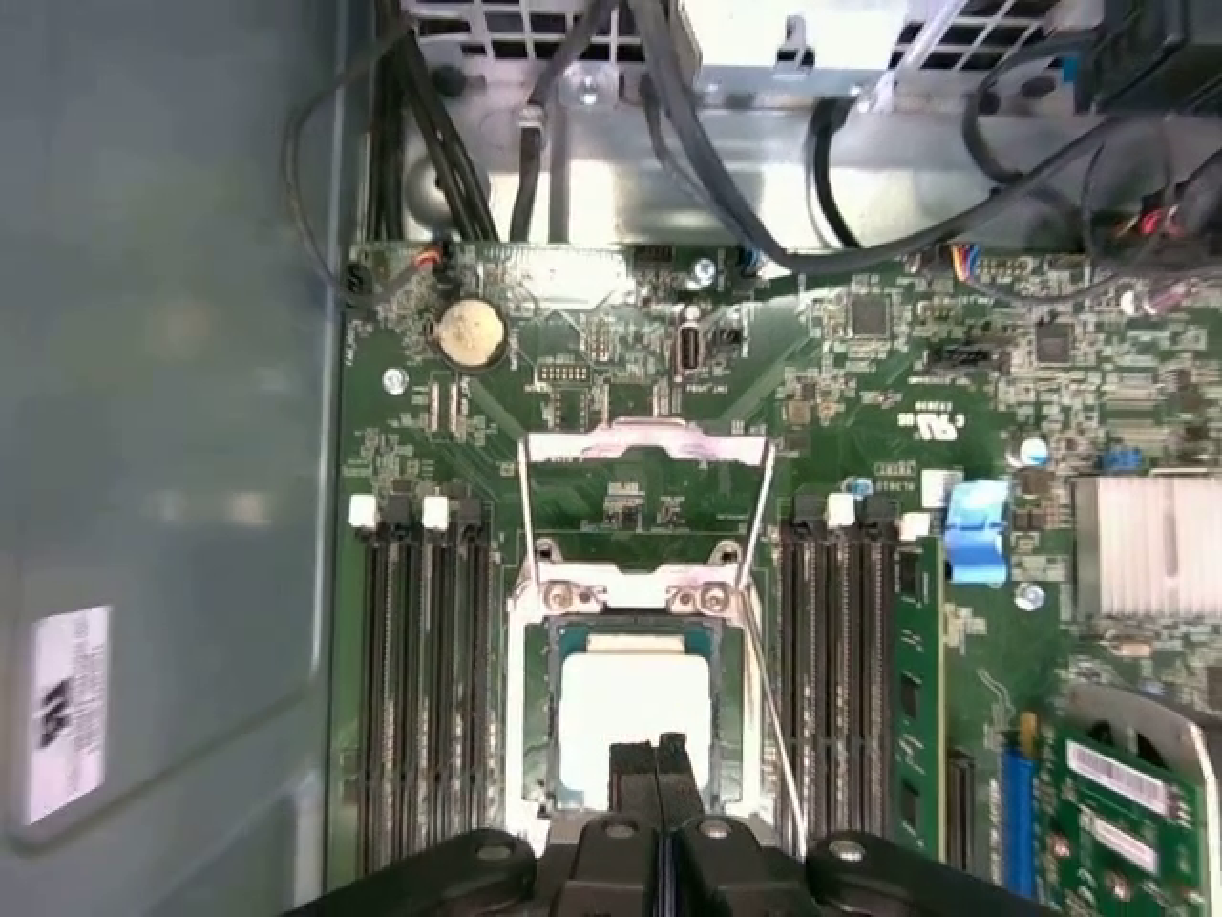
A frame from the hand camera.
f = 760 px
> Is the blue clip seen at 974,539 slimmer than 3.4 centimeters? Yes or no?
Yes.
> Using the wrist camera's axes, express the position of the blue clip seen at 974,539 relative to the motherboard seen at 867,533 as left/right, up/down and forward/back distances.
Right by 3.5 centimeters, down by 0.3 centimeters, forward by 0.8 centimeters.
